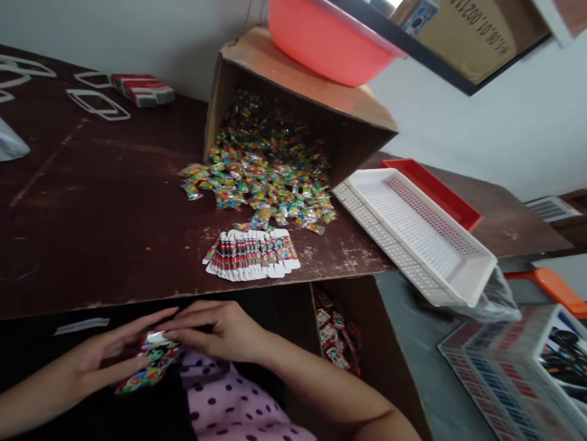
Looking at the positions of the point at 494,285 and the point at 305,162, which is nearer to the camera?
the point at 305,162

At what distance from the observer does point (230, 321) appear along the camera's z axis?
0.242 meters

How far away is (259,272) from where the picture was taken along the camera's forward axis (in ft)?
1.309

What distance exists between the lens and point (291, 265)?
0.452 metres

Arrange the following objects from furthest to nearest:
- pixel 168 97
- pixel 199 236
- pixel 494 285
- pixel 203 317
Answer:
pixel 494 285, pixel 168 97, pixel 199 236, pixel 203 317

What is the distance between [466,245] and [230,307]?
945 millimetres

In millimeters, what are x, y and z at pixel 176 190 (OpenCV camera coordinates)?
(-283, -97, 451)

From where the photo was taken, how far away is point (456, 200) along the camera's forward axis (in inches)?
42.85

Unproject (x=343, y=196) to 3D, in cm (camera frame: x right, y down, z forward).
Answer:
(17.4, -11.4, 67.0)

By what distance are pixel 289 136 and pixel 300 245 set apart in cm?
53.1

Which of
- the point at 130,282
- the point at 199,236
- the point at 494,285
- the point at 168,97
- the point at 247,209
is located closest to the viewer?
the point at 130,282

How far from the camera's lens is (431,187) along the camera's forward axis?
1125mm

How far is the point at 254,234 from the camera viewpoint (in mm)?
452

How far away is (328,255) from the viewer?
0.524 m

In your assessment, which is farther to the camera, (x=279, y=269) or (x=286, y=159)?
(x=286, y=159)

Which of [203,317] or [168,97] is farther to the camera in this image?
[168,97]

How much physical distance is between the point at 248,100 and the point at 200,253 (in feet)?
2.119

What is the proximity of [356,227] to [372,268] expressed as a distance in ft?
0.564

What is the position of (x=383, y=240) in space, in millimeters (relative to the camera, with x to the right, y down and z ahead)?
(286, 85, 613)

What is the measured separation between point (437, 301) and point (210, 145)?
848 mm

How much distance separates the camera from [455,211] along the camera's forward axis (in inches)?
43.62

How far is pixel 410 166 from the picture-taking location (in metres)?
1.111

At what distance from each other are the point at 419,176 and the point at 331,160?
0.745 metres
